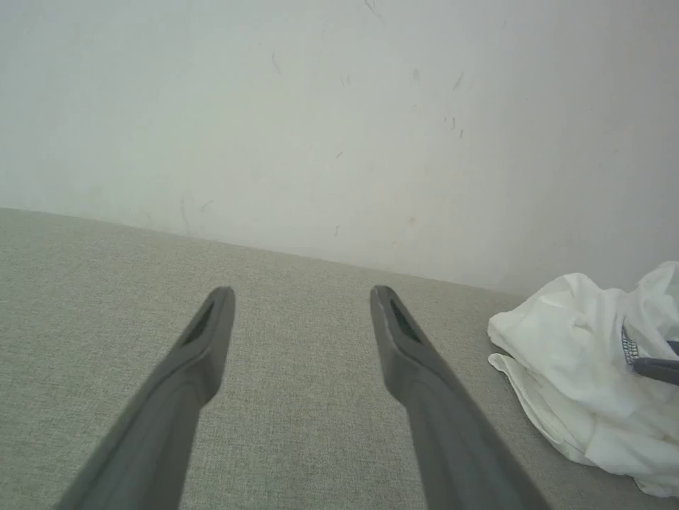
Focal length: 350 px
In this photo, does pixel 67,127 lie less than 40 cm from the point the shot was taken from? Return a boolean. False
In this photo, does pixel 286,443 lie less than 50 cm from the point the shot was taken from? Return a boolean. True
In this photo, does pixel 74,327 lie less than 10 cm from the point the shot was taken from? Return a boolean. False
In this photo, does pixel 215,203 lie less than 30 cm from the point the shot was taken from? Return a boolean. False
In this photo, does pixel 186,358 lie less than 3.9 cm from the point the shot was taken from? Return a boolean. False
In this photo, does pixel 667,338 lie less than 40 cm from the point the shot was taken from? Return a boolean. True
